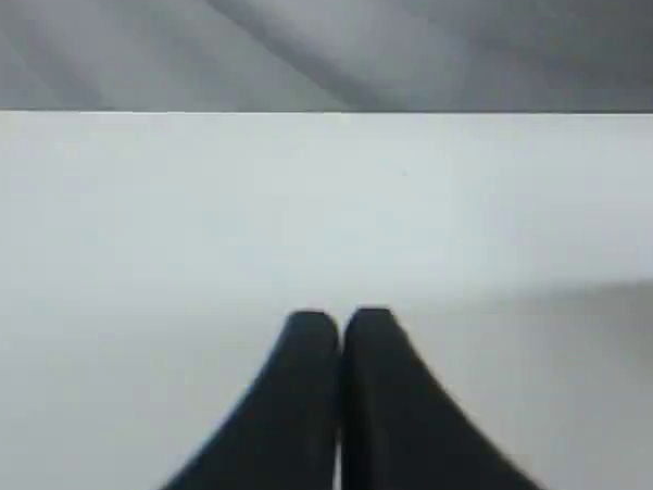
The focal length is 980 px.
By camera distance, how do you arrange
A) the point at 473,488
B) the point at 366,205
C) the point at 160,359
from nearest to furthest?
the point at 473,488
the point at 160,359
the point at 366,205

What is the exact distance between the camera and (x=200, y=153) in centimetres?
63.1

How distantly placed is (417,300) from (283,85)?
0.696 meters

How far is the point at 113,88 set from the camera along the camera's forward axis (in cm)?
112.8

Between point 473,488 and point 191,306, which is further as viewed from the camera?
point 191,306

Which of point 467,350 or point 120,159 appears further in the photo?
point 120,159

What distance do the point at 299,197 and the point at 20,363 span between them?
0.195 m

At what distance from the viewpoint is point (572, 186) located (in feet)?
1.925

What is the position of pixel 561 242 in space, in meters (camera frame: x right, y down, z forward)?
(0.127, -0.001, 0.533)

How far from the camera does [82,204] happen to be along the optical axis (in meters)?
0.576

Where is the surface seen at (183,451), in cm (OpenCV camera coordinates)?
(-5.7, 8.2, 40.2)

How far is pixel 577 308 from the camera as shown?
0.482 m

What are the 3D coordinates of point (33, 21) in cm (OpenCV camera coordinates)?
(-32.6, -24.8, 107.1)

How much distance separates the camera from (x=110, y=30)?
1089 millimetres

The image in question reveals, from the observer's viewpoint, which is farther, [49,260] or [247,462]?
[49,260]

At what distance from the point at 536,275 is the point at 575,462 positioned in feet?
0.432

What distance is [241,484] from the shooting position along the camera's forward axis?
0.080m

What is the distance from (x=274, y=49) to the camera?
111.7 cm

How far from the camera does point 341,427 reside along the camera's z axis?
97 mm

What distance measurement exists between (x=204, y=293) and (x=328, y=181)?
0.440 ft

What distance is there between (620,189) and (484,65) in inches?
22.79

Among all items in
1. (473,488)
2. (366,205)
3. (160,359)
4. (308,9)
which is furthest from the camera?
(308,9)

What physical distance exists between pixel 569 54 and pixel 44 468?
0.884 meters
